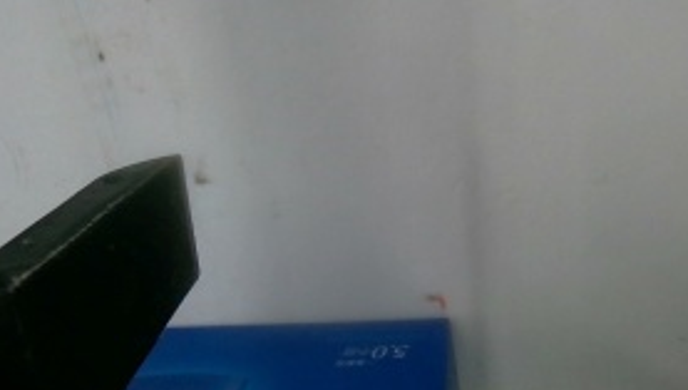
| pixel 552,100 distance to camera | 23.4 centimeters |
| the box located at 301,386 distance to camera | 25.1 centimeters |
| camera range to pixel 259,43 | 25.4 centimeters |
